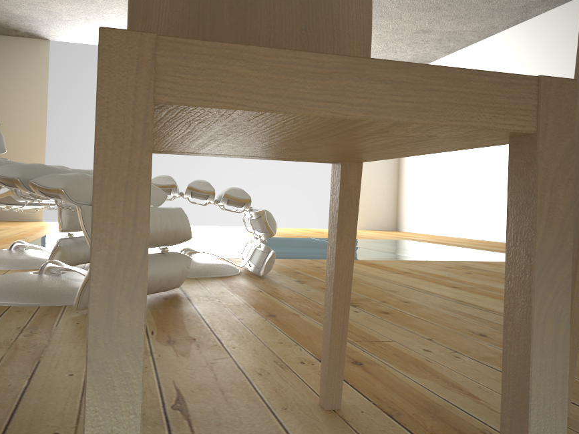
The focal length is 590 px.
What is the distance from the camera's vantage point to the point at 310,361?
4.04ft

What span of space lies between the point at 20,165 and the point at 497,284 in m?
2.05

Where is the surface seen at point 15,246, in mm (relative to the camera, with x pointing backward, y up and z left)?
(-2770, -140, 1296)

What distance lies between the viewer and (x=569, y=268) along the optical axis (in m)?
0.53

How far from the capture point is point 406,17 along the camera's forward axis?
6475 millimetres

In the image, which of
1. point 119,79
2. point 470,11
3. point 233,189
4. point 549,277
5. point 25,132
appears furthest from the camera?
point 25,132

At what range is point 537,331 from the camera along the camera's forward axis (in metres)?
0.52

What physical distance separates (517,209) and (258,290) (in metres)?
1.75

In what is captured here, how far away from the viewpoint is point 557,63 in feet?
19.8

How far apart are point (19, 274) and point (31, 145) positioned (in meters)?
6.50

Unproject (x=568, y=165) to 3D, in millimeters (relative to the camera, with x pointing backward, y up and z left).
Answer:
(-522, 45, -244)

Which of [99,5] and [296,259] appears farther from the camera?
[99,5]

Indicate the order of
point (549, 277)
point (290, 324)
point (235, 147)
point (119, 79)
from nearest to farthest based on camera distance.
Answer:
point (119, 79), point (549, 277), point (235, 147), point (290, 324)

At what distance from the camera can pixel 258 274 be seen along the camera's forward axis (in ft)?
8.43

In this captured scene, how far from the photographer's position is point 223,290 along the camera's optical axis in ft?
7.15

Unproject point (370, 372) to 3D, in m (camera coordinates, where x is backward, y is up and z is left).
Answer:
(-1.16, -0.30, -0.16)

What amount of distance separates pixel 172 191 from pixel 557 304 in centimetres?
214

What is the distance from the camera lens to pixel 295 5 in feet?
2.77

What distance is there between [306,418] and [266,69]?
0.62m

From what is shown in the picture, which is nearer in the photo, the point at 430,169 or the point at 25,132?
the point at 25,132

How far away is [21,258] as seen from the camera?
2634 mm

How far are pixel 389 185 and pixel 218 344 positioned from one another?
26.8 ft

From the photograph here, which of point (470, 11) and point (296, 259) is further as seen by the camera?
point (470, 11)
